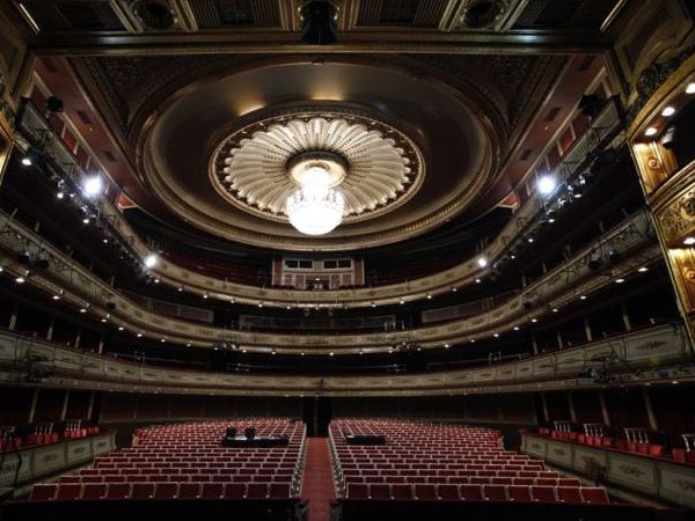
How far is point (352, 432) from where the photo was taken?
12.3m

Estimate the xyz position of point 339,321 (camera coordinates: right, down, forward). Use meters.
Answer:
(-0.54, 3.74, 23.48)

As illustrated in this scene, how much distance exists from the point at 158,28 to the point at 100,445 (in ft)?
41.8

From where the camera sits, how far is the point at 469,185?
15993 millimetres

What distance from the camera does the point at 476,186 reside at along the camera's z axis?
1563cm

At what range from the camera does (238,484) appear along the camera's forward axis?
5.32 meters

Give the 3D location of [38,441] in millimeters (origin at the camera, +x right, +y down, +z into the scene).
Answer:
(-8108, 4763, 9338)

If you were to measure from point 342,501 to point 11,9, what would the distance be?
392 inches

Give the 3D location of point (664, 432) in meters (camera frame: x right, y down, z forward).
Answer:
(7.73, 4.23, 10.09)

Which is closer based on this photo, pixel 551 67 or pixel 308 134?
pixel 551 67

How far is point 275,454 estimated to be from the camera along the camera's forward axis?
27.1 ft

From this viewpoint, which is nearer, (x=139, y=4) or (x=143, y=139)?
(x=139, y=4)

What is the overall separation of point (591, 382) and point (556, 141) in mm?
7124

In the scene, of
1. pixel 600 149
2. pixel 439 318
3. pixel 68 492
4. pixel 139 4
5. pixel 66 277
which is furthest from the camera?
pixel 439 318

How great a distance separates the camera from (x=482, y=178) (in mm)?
15093

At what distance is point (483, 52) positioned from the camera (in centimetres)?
830

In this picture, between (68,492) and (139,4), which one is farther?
(139,4)

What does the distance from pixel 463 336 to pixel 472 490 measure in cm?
1285

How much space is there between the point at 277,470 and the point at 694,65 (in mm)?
8838

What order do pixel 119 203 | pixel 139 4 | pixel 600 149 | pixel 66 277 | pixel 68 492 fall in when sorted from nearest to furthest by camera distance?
1. pixel 68 492
2. pixel 139 4
3. pixel 600 149
4. pixel 66 277
5. pixel 119 203

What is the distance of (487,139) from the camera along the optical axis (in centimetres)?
1301

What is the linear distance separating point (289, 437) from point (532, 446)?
862 centimetres

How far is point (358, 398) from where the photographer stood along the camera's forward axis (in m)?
21.8
